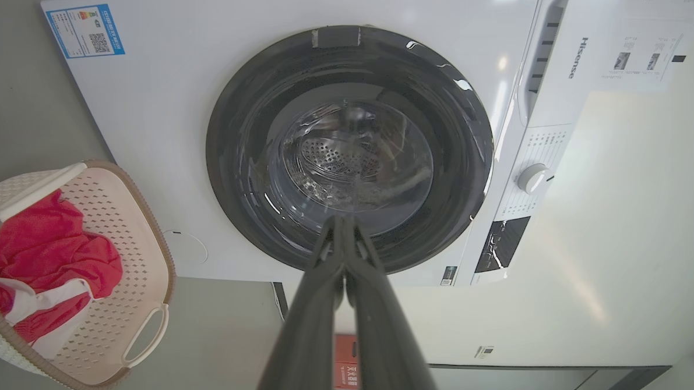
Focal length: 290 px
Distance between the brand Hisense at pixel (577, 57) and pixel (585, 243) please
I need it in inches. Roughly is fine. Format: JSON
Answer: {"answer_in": 25}
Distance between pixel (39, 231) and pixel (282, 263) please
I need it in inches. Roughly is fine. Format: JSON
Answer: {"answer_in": 17}
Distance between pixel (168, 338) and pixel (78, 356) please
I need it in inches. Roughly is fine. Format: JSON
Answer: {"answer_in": 13}
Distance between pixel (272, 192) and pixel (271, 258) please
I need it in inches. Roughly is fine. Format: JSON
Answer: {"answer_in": 7}
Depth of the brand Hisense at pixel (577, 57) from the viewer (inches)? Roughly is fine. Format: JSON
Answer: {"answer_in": 16}
